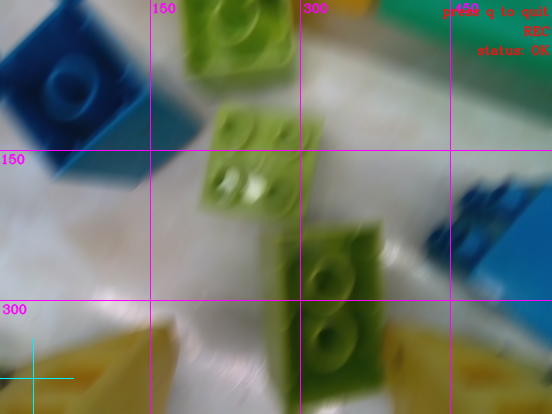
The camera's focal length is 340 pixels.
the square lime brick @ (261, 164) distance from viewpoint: 10.0 centimeters
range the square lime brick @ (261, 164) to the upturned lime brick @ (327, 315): 4.7 centimeters
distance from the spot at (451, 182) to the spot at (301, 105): 5.7 centimeters
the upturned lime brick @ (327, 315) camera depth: 9.4 centimeters
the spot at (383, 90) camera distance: 11.5 centimeters
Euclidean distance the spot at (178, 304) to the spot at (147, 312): 1.2 centimeters
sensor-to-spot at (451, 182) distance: 11.3 centimeters
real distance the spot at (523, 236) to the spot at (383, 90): 6.2 centimeters
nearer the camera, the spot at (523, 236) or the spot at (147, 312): the spot at (523, 236)
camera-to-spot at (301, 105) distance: 11.8 centimeters
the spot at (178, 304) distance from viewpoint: 12.3 centimeters
